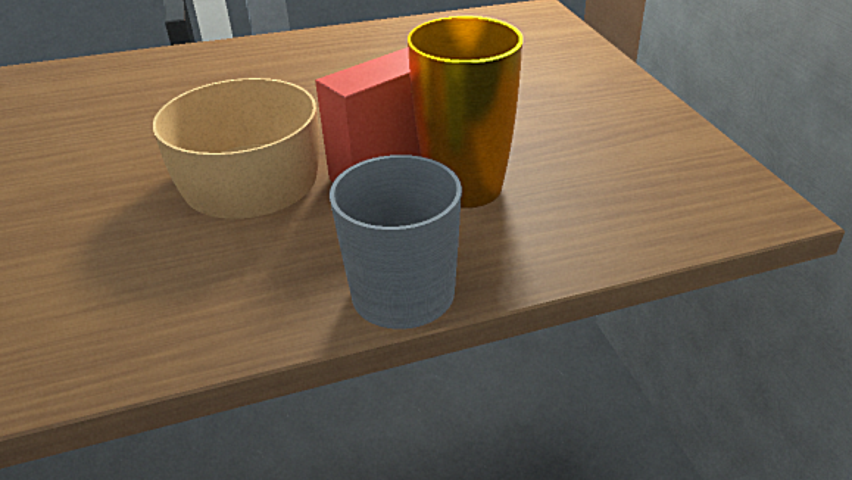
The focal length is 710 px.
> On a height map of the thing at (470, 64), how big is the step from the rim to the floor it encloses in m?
0.147 metres
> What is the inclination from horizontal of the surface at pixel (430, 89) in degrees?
88 deg
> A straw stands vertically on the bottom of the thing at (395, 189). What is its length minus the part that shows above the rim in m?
0.097 metres
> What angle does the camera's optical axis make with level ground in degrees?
38 deg
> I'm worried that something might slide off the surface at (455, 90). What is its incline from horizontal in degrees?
88 deg
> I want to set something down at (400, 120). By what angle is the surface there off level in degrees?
90 deg
